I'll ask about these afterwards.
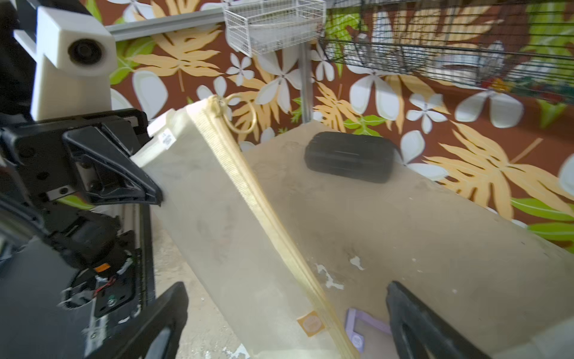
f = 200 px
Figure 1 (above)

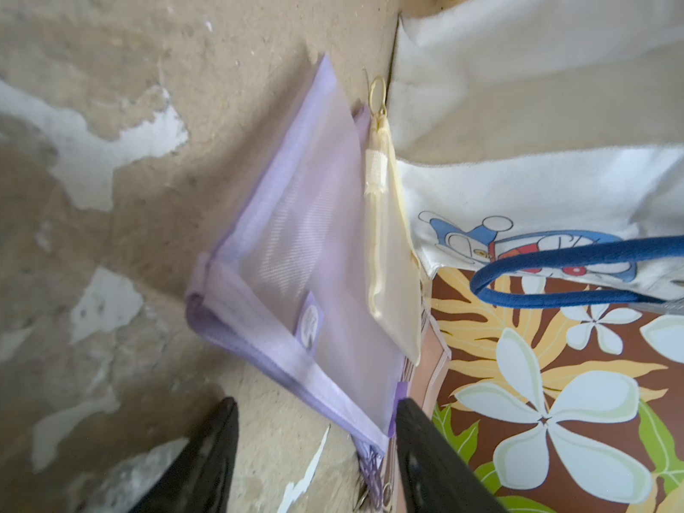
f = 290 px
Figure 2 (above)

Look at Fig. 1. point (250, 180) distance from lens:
0.123m
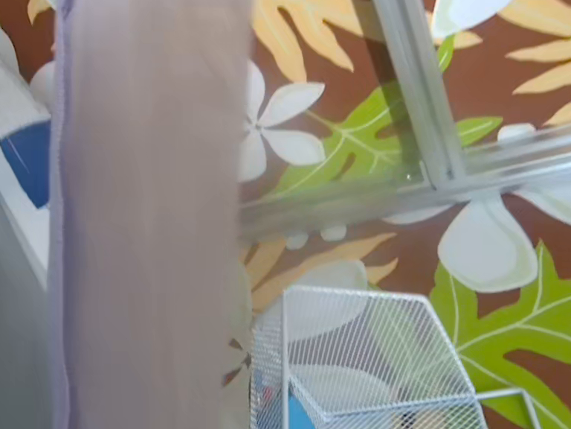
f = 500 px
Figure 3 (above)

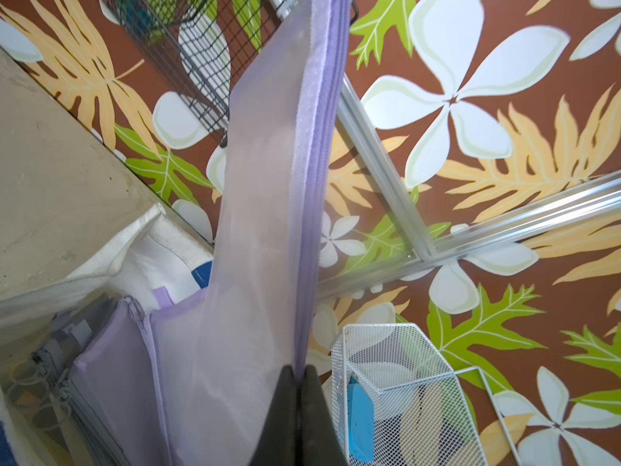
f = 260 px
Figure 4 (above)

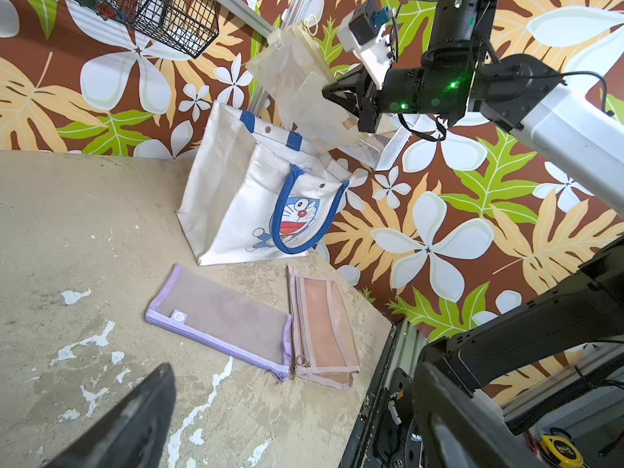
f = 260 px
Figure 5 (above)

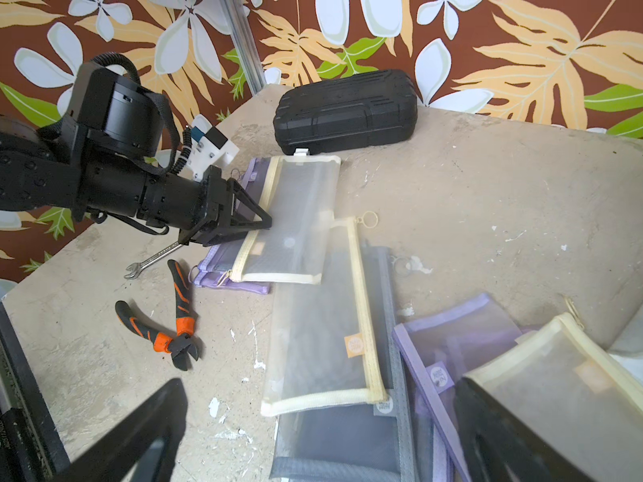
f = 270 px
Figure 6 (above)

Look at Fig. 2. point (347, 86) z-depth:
0.169m
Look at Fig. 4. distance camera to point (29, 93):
0.368m
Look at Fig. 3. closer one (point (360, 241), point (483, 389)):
Point (483, 389)
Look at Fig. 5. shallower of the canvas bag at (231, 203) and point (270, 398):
Point (270, 398)
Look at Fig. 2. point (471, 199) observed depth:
0.245m
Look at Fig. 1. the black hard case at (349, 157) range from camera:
0.555m
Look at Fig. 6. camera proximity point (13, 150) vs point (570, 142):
Point (13, 150)
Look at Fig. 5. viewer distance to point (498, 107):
0.324m
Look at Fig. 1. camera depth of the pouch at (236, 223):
0.144m
